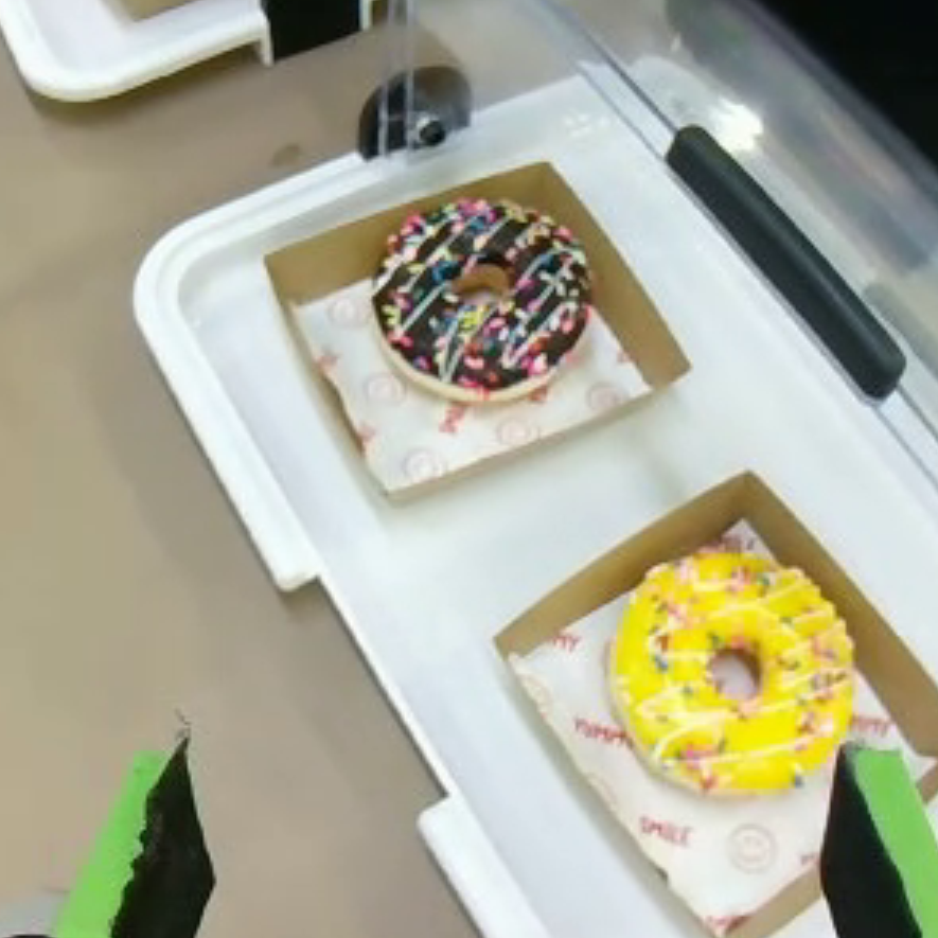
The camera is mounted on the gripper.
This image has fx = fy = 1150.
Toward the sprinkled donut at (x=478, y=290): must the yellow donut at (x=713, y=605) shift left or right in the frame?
Left

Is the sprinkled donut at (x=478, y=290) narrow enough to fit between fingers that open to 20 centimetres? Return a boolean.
True

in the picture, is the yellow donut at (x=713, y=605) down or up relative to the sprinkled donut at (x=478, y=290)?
Down

